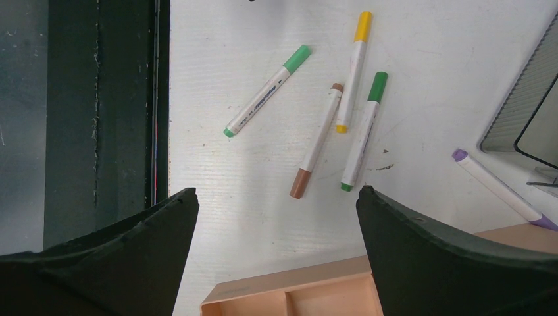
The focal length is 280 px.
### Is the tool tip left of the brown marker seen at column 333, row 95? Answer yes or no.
yes

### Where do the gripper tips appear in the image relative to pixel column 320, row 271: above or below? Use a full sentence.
The gripper tips appear above pixel column 320, row 271 in the image.

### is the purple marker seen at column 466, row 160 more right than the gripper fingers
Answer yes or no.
yes

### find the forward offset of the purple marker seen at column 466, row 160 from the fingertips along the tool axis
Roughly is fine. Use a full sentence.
Counting only the direction the gripper points, the purple marker seen at column 466, row 160 is ahead of the jaw tips by 9 centimetres.

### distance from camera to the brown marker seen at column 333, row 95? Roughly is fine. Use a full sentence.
From where the picture was taken, the brown marker seen at column 333, row 95 is about 28 centimetres away.

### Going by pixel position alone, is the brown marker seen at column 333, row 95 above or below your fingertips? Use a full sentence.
The brown marker seen at column 333, row 95 appears above the fingertips in the image.

